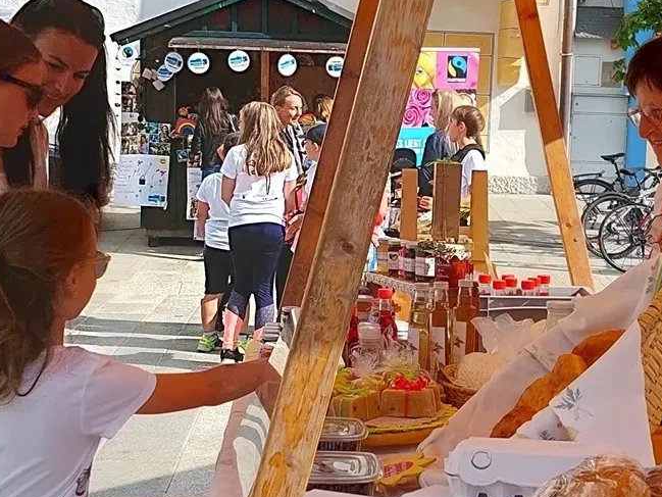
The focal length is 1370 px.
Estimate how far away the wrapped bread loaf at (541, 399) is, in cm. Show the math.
Opposite edges: (492, 438), (580, 356)
True span ≈ 21.8 cm
Span in the image = sqrt((580 - 492)^2 + (438 - 356)^2) = 120 px
Depth = focal length * true span / span in the image = 1370 * 21.8 / 120 = 248.9 cm
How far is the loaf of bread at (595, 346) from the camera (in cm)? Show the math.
Opposite edges: (584, 366), (623, 329)
True span ≈ 10.2 cm
Span in the image = sqrt((623 - 584)^2 + (366 - 329)^2) = 54 px
Depth = focal length * true span / span in the image = 1370 * 10.2 / 54 = 258.8 cm
